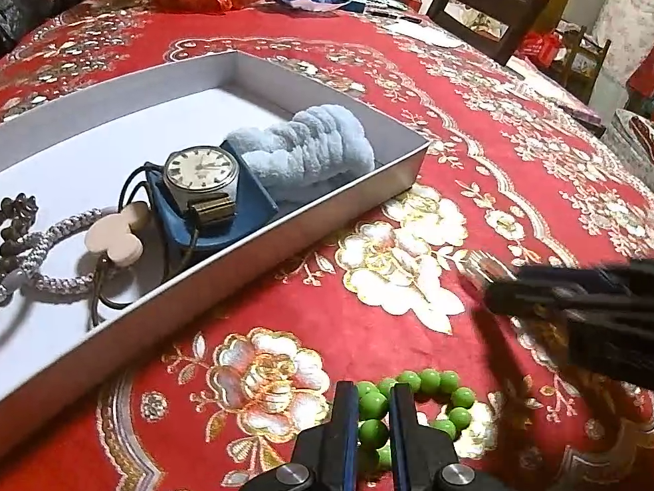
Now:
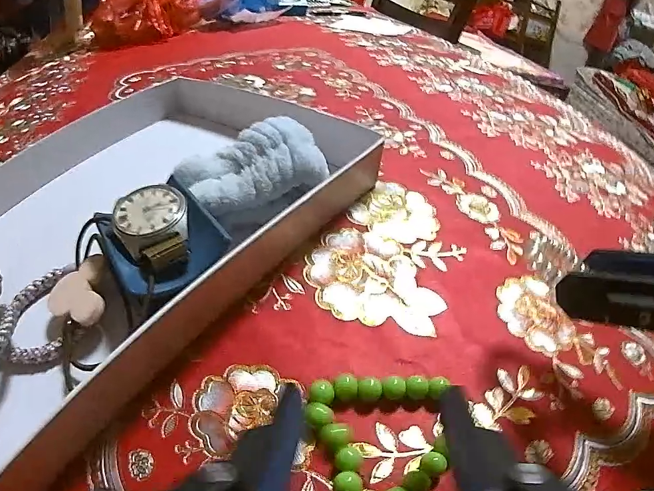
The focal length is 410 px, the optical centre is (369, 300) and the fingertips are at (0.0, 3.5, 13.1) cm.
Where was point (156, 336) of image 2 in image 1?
[188, 288]
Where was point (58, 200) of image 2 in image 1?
[101, 145]
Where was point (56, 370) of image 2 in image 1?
[82, 303]
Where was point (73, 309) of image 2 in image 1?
[111, 248]
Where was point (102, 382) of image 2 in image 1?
[127, 323]
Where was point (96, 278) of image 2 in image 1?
[137, 223]
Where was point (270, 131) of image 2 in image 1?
[325, 116]
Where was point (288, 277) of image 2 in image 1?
[321, 256]
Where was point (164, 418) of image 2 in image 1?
[183, 366]
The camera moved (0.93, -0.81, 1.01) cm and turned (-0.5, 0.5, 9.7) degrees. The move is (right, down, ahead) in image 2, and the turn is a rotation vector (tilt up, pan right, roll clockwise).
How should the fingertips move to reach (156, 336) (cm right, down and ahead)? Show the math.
In image 1: (188, 288)
Lens distortion: too large to triangulate
Depth by eye: about 13.2 cm
Right of the camera: about -7.6 cm
Down from the camera: about 1.3 cm
From the fingertips = (right, down, depth) - fingertips = (-7.6, 1.3, 13.2) - (0.0, 3.5, 13.1) = (-7.6, -2.2, 0.1) cm
If I closed now, would that point be between the fingertips? no
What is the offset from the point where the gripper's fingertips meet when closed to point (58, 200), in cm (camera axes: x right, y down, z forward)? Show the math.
In image 1: (101, 145)
Lens distortion: too large to triangulate
Depth by eye: about 21.3 cm
Right of the camera: about -21.1 cm
Down from the camera: about -6.7 cm
From the fingertips = (right, down, depth) - fingertips = (-21.1, -6.7, 21.3) - (0.0, 3.5, 13.1) = (-21.1, -10.2, 8.2) cm
If I closed now, would that point be between the fingertips? no
